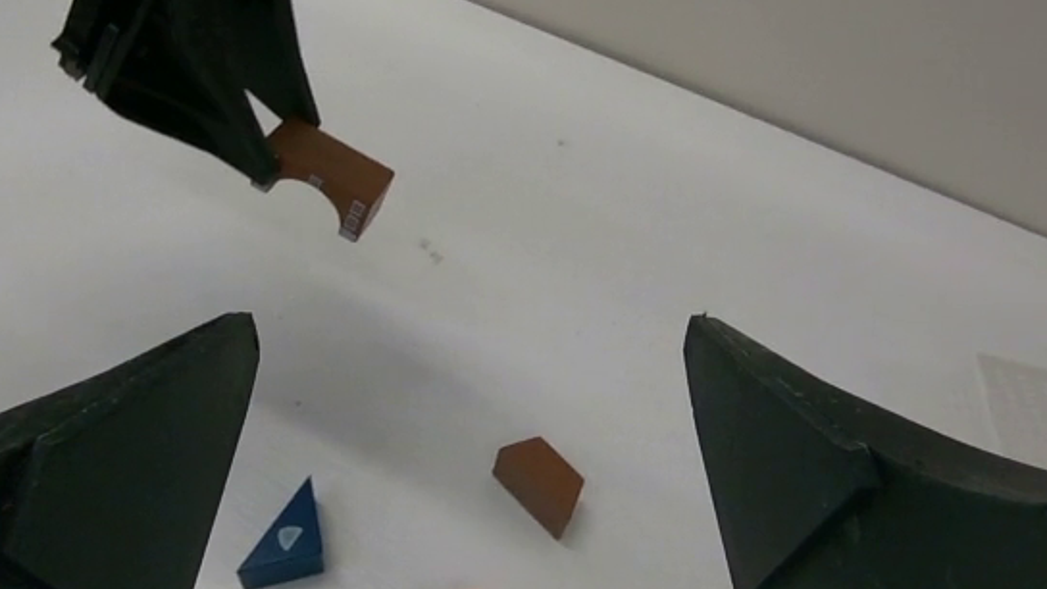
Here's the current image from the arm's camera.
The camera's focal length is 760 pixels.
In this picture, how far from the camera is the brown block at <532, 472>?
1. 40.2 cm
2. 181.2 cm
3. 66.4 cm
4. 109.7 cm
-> 1.
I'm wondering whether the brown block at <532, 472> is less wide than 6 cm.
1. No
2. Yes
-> 2.
